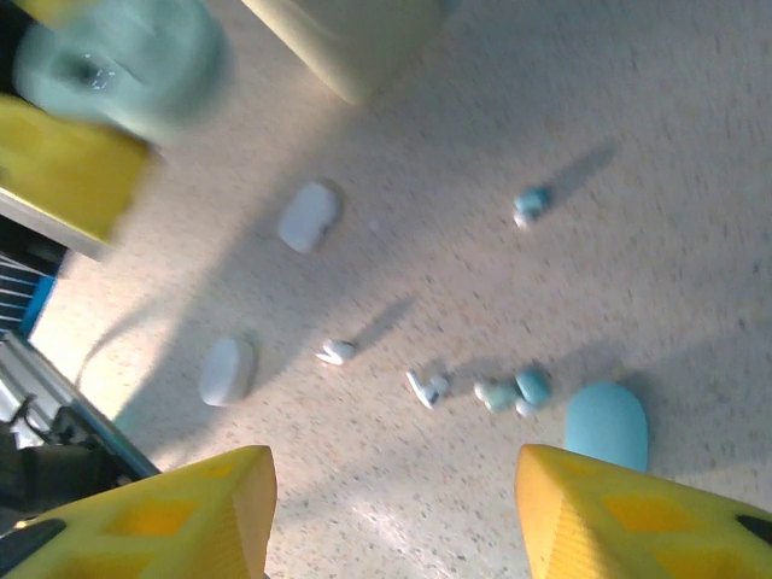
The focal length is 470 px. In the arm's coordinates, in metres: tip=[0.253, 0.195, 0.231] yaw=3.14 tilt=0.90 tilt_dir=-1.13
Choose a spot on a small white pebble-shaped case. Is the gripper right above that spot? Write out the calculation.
Small white pebble-shaped case: at (311, 211)
Spot straight below the gripper: (571, 457)
Gap right in the image ≈ -0.181 m
Gap up in the image ≈ 0.200 m
Image right, in the arm's axes = (cos(yaw), sin(yaw)) = (cos(3.14), sin(3.14)) = (-1.000, 0.002)
Image up, in the arm's axes = (-sin(yaw), cos(yaw)) = (-0.002, -1.000)
Move = gap right · image right + gap up · image up = -0.181 · (-1.000, 0.002) + 0.200 · (-0.002, -1.000) = (0.181, -0.200) m
New position = tip + move = (0.253, 0.195) + (0.181, -0.200) = (0.434, -0.005) m
Distance to move = √(0.181² + (-0.200)²) = 0.270 m
Lined up (within 0.02 m)? 0.270 ≥ 0.02, so no
